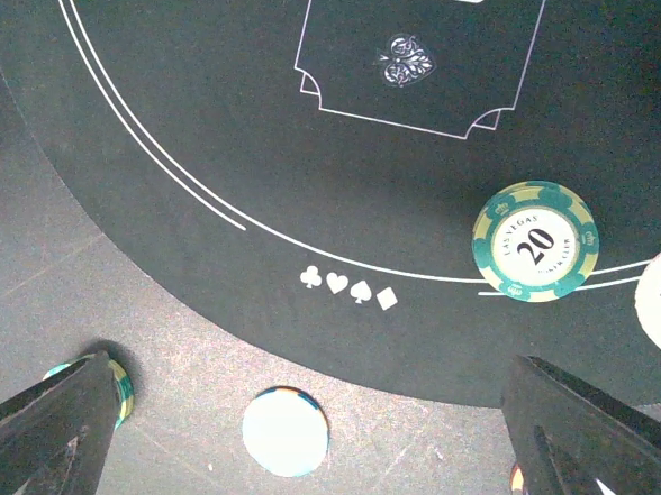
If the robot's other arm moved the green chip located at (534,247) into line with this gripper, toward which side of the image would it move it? left
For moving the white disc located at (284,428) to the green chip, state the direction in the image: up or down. up
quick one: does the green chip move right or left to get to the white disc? left
